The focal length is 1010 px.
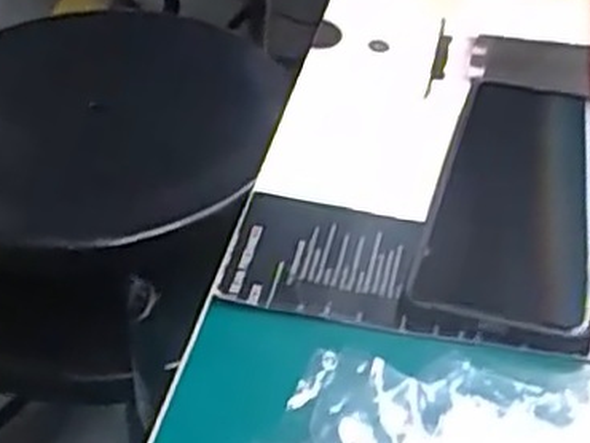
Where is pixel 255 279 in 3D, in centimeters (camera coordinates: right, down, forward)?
(-1.6, 2.4, 41.6)

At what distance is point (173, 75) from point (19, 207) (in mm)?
151

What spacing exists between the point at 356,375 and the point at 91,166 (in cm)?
39.6

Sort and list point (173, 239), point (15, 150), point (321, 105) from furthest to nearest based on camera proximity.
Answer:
point (15, 150) → point (173, 239) → point (321, 105)

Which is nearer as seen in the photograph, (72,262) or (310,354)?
(310,354)

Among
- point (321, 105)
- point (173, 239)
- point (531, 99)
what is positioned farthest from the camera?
point (173, 239)

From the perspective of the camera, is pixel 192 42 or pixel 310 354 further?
pixel 192 42

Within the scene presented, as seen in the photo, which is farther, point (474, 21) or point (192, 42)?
point (192, 42)

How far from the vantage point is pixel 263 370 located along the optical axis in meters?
0.372

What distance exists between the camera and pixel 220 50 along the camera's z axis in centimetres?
74.9

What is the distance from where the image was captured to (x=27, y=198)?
70.6 cm

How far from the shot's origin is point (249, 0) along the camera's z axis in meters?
1.256

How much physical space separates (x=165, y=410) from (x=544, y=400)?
138mm

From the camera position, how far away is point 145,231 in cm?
66.2

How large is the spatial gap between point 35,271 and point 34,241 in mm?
28

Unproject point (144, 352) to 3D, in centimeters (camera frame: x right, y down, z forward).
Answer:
(-10.6, 9.3, 71.4)

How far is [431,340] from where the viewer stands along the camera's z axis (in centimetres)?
38.5

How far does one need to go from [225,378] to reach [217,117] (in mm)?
360

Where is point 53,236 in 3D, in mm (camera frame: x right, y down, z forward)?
(-159, 10, 673)

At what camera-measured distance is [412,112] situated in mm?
548

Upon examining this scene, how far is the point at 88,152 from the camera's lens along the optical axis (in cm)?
73.5

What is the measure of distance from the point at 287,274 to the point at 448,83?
0.505ft

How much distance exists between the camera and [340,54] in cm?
53.3
